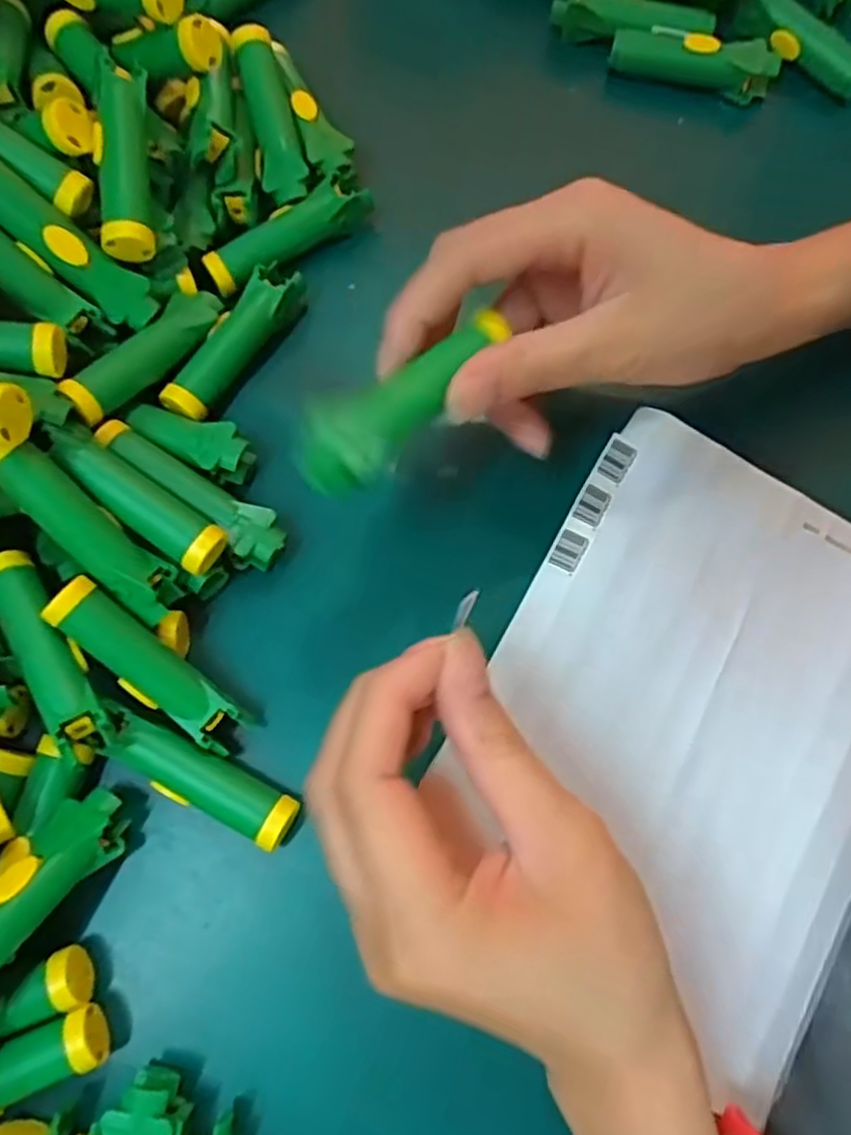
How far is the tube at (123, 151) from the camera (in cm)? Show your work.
Opposite edges: (119, 68), (127, 264)
True size ≈ 7.7 cm
Size in pixels = sqrt((127 - 119)^2 + (264 - 68)^2) = 196 px
Focal length ≈ 740 px
Distance = focal length * true size / size in pixels = 740 * 7.7 / 196 = 29.1 cm
